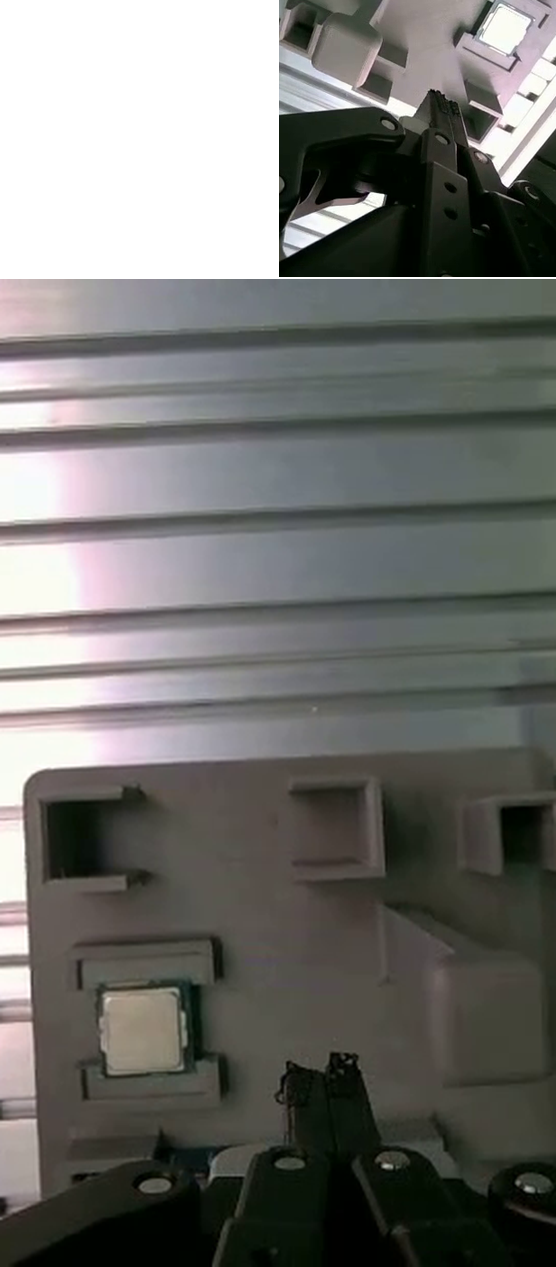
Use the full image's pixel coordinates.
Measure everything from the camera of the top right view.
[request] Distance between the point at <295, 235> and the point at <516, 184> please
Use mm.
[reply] About 401 millimetres.
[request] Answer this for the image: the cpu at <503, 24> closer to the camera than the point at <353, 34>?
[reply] No.
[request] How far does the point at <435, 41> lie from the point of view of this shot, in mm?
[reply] About 314 millimetres.
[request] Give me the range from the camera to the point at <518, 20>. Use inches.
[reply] About 11.4 inches.
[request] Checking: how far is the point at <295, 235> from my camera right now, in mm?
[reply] About 458 millimetres.
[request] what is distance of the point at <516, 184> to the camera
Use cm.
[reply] About 12.3 centimetres.
